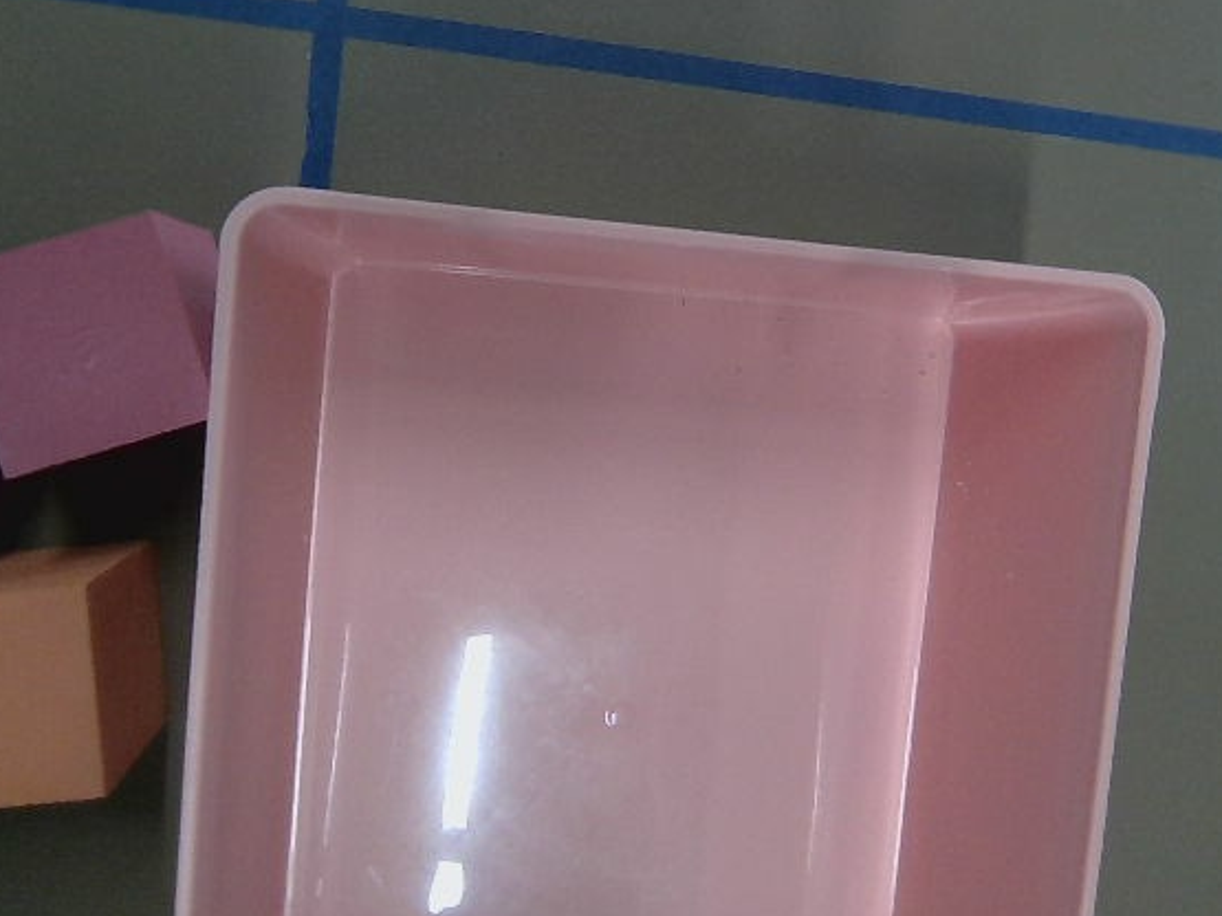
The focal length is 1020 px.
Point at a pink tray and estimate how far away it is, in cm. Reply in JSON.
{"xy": [666, 575], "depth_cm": 36.6}
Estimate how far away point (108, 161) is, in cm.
33.5
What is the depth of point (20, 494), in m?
0.34
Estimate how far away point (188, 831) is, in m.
0.25
